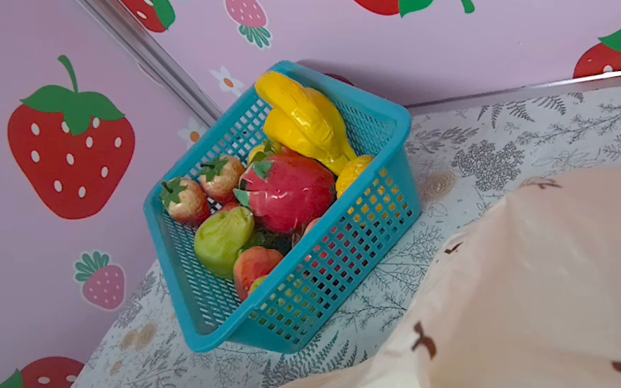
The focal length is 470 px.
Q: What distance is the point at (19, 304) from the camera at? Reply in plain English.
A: It's about 75.1 cm away.
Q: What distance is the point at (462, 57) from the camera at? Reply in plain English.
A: It's about 53.6 cm away.
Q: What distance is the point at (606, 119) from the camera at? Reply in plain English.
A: It's about 39.4 cm away.
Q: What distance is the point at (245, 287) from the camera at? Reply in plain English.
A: It's about 49.4 cm away.
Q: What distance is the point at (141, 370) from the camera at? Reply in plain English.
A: It's about 63.3 cm away.
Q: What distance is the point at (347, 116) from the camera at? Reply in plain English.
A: It's about 53.1 cm away.
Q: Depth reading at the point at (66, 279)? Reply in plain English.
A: Around 79.1 cm.
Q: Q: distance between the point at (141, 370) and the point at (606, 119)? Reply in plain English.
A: About 60.0 cm apart.
